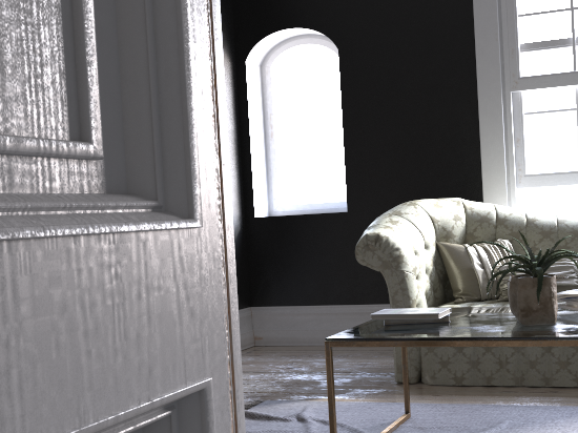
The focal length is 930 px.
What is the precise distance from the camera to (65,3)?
33.2 inches

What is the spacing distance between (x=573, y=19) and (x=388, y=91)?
58.8 inches

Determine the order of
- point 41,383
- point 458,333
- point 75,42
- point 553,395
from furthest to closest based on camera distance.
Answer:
1. point 553,395
2. point 458,333
3. point 75,42
4. point 41,383

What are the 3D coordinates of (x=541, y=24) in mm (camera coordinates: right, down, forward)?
(1854, -1405, 6830)

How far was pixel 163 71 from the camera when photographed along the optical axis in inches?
36.9

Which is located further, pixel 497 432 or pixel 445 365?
pixel 445 365

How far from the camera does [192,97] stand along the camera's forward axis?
95 centimetres

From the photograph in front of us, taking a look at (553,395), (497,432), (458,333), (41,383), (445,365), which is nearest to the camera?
(41,383)

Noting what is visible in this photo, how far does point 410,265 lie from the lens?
18.7 feet

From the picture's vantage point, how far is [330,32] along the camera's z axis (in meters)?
7.56

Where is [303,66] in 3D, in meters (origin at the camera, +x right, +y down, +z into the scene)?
(0.12, -1.28, 8.03)

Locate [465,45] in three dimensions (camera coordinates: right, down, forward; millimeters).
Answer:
(1348, -1306, 7140)

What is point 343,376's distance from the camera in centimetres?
606

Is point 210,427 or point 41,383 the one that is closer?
point 41,383

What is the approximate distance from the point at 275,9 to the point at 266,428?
13.6 ft

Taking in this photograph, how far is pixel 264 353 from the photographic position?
735 cm

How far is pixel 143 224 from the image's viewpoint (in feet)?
2.79

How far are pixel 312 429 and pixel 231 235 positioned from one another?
3.65 meters

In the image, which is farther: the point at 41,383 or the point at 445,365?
the point at 445,365

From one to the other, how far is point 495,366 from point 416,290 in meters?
0.67

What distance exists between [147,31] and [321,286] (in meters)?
6.77

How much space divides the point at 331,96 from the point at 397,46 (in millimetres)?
829

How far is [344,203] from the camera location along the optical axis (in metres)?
7.86
